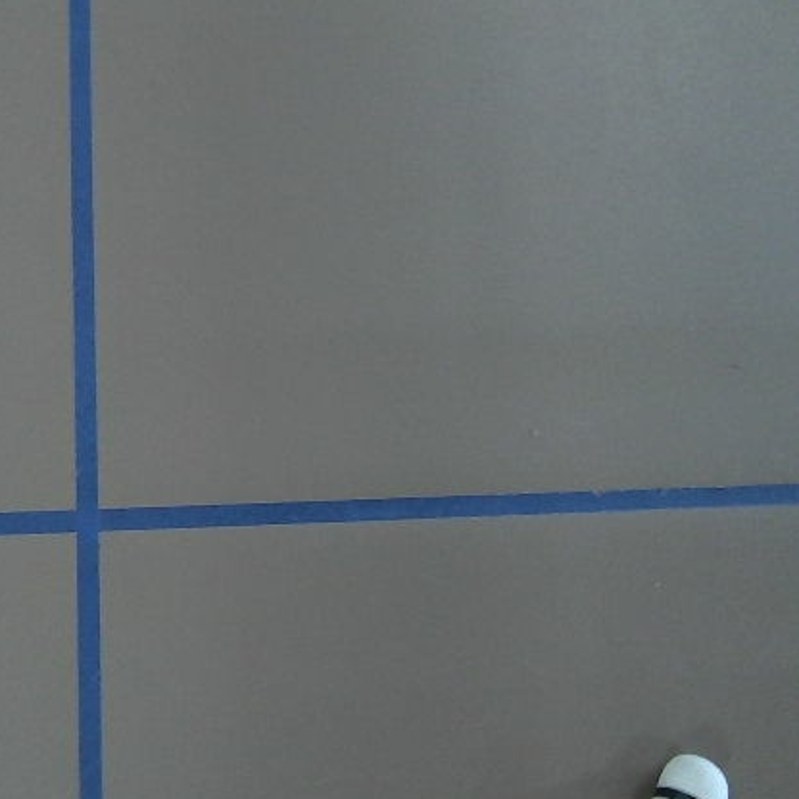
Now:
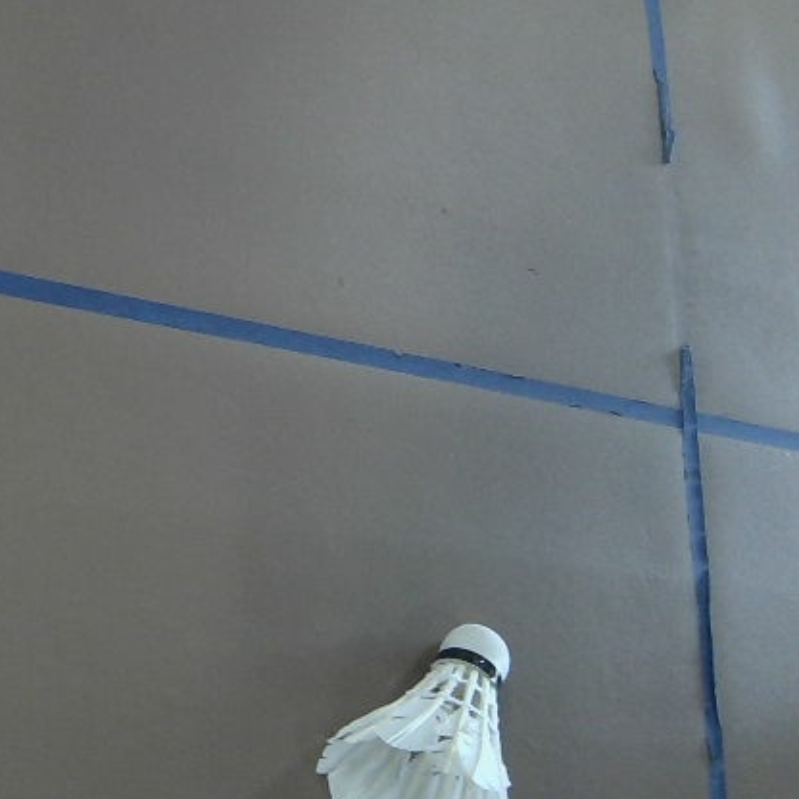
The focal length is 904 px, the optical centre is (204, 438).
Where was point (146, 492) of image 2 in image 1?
[375, 677]
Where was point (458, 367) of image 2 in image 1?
[659, 493]
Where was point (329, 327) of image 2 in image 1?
[524, 484]
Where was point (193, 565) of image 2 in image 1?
[423, 733]
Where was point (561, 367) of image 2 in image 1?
[772, 467]
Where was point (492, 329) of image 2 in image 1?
[693, 444]
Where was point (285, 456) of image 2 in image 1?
[495, 619]
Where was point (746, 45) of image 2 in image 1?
out of view
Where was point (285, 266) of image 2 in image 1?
[475, 433]
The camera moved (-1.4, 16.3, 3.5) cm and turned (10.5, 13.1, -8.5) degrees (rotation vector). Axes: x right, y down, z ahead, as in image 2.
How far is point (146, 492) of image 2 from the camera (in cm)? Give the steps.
Match in image 1: (375, 677)
Lens distortion: small
With the camera's turn undone = (375, 677) rotated by (-10.5, -13.1, 8.5) degrees = (119, 870)
Disparity in y = 870 − 492 = 378 px
Pixels from centre = 870 − 438 = 432 px
Depth = (focal length × move down − pixels from centre × move ahead) ÷ disparity = (904 × 16.3 − 432 × 3.5) ÷ 378 = (14735.2 − 1512) ÷ 378 = 13223.2 ÷ 378 = 35.0 cm
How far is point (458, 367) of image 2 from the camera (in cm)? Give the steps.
Match in image 1: (659, 493)
Lens distortion: small
With the camera's turn undone = (659, 493) rotated by (-10.5, -13.1, 8.5) degrees = (410, 701)
Disparity in y = 701 − 367 = 334 px
Pixels from centre = 701 − 438 = 263 px
Depth = (focal length × move down − pixels from centre × move ahead) ÷ disparity = (904 × 16.3 − 263 × 3.5) ÷ 334 = (14735.2 − 920.5) ÷ 334 = 13814.7 ÷ 334 = 41.4 cm
